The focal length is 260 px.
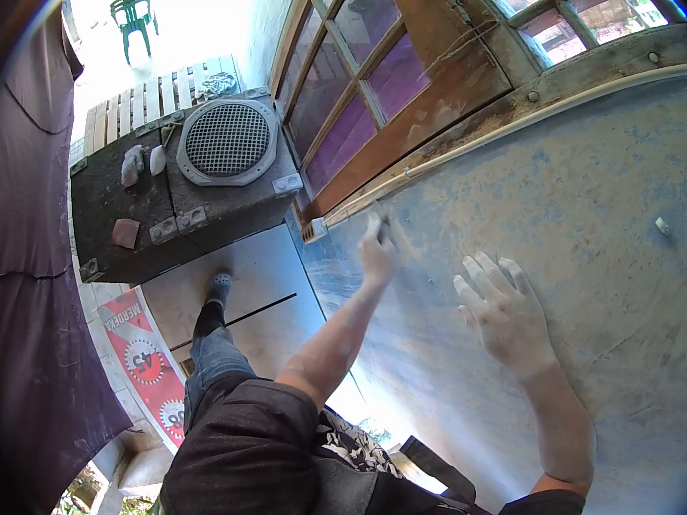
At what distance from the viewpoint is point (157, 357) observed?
102.4 cm

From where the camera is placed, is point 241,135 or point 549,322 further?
point 241,135

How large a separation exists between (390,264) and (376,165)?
0.200 meters

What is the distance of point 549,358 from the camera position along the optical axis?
0.728 feet

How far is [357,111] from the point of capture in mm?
581

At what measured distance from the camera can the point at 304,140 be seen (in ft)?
2.884

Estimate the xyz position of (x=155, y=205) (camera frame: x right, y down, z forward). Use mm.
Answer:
(-578, -161, 646)

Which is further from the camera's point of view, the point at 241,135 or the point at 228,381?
the point at 241,135

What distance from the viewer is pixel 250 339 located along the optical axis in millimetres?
1269

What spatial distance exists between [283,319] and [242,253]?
419 millimetres

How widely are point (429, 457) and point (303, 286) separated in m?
1.143

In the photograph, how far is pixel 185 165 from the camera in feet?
2.181

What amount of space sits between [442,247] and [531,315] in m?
0.193

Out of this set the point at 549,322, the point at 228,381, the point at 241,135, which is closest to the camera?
the point at 549,322

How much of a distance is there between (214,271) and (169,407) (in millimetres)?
787

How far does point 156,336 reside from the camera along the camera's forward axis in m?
1.031

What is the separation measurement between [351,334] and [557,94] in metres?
0.437

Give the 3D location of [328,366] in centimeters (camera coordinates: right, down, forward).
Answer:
(-2.4, 16.7, 37.9)

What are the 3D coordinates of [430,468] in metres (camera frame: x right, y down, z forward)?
(0.123, 0.319, 0.286)

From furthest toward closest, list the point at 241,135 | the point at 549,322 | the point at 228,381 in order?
the point at 241,135 > the point at 228,381 > the point at 549,322

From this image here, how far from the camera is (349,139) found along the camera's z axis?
700 mm

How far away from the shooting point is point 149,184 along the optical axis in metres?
0.640
